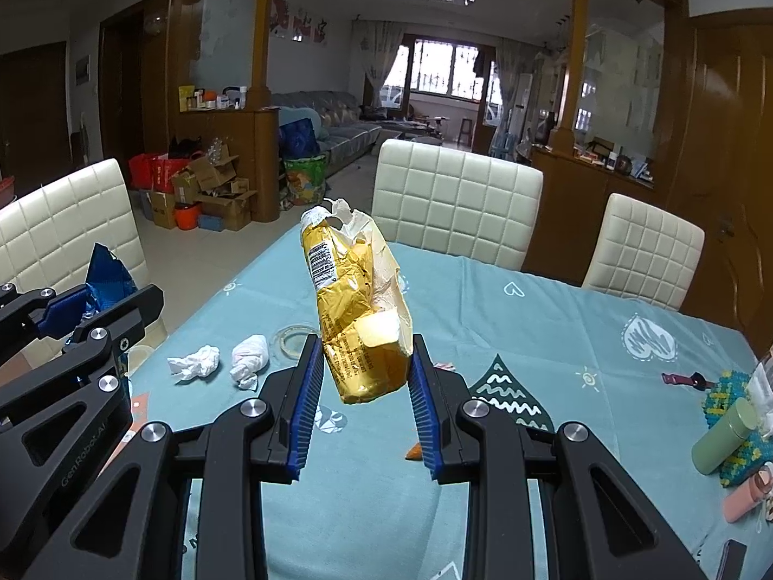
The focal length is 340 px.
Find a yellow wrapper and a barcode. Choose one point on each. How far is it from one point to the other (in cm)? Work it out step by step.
Yellow wrapper: at (366, 331), depth ≈ 11.6 cm
Barcode: at (321, 265), depth ≈ 13.4 cm
Gap in the image plane ≈ 2.9 cm
Depth gap = 13.4 - 11.6 = 1.8 cm
Total distance = √(gap in the image plane² + depth gap²) = √(2.9² + 1.8²) = 3.4 cm
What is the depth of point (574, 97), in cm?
150.5
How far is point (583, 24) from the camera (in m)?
1.241
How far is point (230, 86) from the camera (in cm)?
228.3
